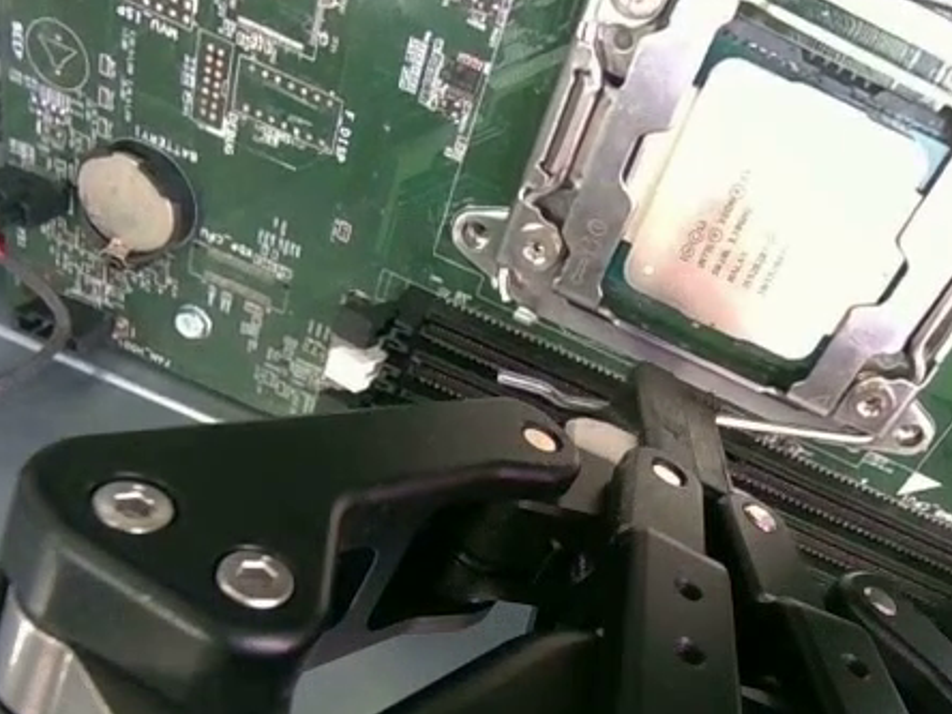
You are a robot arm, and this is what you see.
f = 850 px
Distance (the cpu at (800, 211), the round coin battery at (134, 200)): 129mm.
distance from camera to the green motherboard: 165mm.
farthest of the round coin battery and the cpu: The round coin battery.
